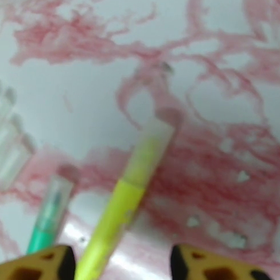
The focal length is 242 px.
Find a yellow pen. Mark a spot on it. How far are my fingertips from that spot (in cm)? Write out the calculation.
Where the fingertips would meet: at (130, 259), depth ≈ 9.0 cm
Yellow pen: at (122, 208), depth ≈ 12.1 cm
Ahead = object depth − fingertip depth = 12.1 − 9.0 = 3.1 cm
Right of the fingertips ≈ -0.4 cm
Down from the fingertips ≈ -1.4 cm
Total distance = √(ahead² + right² + down²) = √(3.1² + (-0.4)² + (-1.4)²) = 3.4 cm
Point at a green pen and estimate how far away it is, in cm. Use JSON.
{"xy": [50, 211], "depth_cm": 13.5}
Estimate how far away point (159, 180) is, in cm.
12.9
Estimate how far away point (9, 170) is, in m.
0.16
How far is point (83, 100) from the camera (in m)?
0.14
